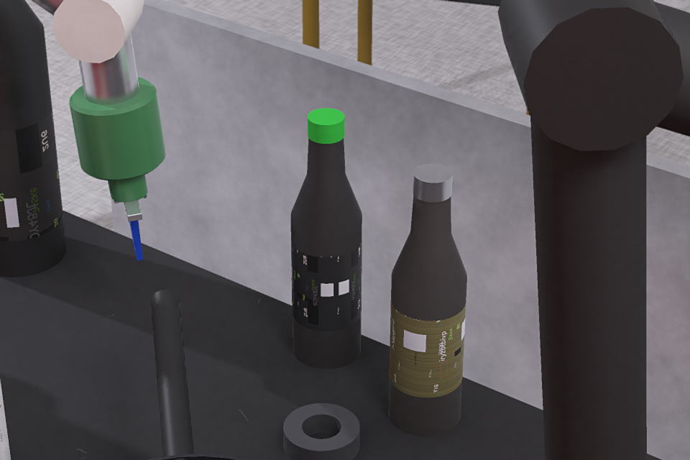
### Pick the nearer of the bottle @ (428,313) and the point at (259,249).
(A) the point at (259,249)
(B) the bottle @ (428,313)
B

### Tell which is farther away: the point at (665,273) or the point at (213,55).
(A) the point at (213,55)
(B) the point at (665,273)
A

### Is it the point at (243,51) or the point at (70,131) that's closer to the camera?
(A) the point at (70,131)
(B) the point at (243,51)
B

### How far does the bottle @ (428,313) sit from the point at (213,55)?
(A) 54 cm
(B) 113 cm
A

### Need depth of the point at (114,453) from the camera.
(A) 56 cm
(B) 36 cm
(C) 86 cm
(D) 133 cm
D

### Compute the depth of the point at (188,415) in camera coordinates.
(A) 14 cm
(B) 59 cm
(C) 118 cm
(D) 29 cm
C

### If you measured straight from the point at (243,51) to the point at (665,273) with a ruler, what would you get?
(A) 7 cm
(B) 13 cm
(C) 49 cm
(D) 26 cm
C

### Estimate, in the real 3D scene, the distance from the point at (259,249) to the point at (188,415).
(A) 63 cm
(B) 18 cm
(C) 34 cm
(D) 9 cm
A

